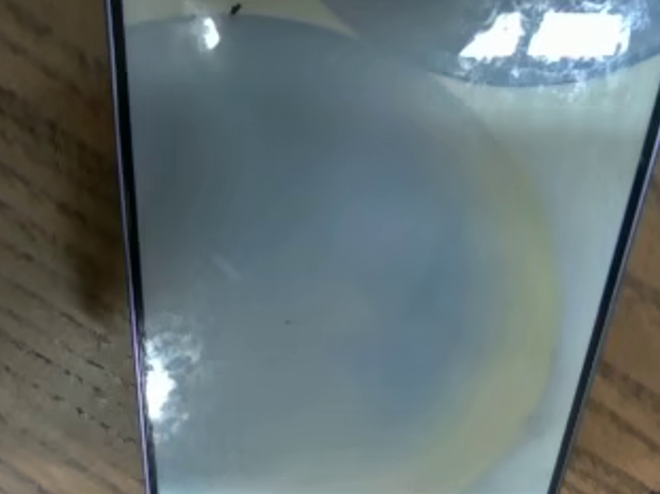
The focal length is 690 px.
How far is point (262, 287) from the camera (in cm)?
10.5
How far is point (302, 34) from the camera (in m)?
0.088
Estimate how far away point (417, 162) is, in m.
0.096
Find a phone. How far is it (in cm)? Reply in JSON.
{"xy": [397, 64], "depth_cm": 9.0}
